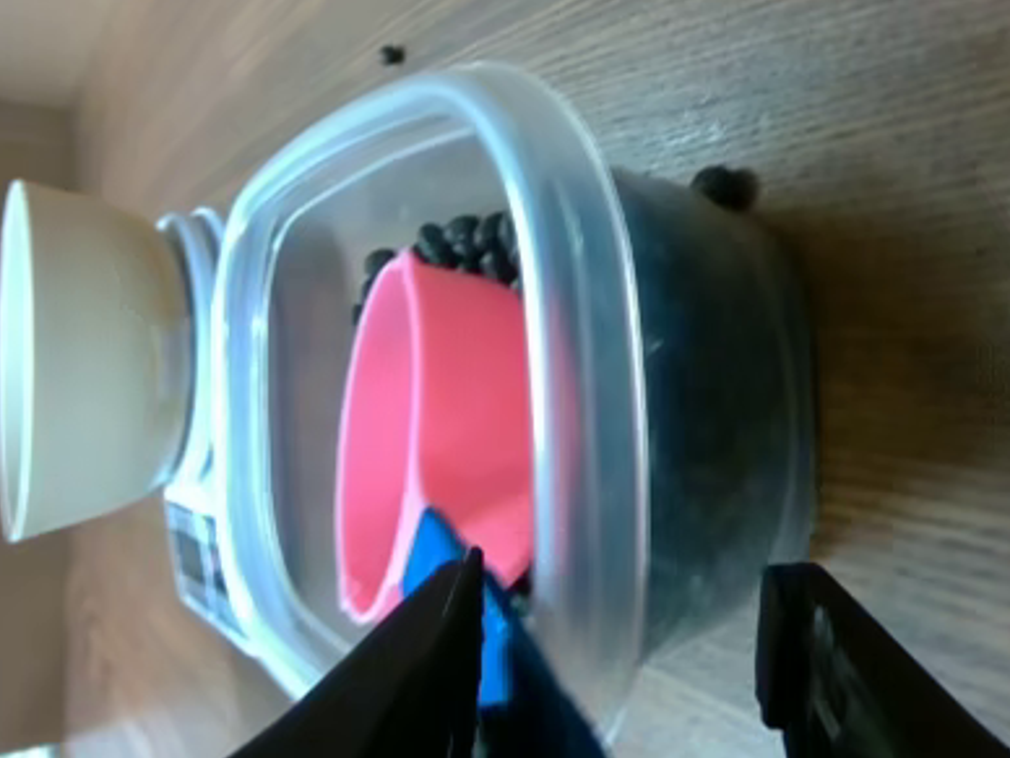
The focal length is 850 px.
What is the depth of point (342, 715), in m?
0.06
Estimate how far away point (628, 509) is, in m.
0.11
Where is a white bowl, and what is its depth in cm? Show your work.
Position in the image: (89, 285)
Endpoints: (93, 199), (93, 517)
Size in pixels = 517 − 199 = 318 px
True size ≈ 14.2 cm
Distance = focal length × true size ÷ size in pixels = 850 × 14.2 ÷ 318 = 38.0 cm
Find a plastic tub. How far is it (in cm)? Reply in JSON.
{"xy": [670, 347], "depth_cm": 12.2}
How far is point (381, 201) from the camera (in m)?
0.20
